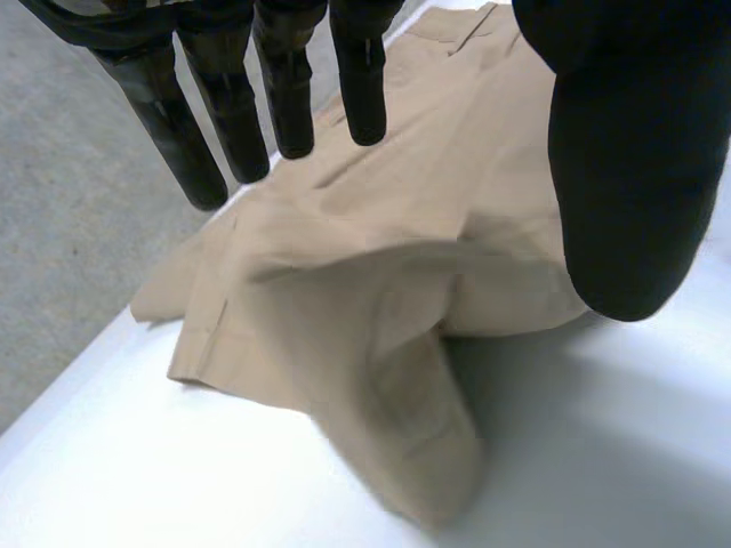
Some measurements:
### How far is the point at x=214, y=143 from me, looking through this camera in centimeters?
69.2 centimeters.

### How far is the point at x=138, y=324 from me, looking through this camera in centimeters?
54.4 centimeters.

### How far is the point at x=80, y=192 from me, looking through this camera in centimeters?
60.9 centimeters.

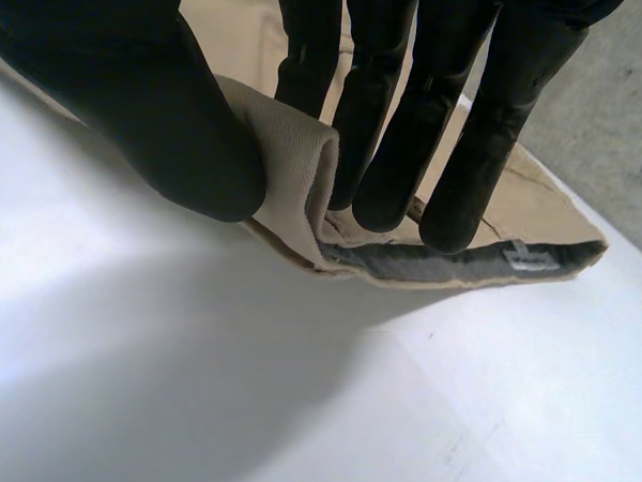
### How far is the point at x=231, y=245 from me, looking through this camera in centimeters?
18.9 centimeters.

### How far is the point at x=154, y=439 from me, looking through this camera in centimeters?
12.6 centimeters.

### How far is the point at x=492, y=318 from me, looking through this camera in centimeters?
25.1 centimeters.

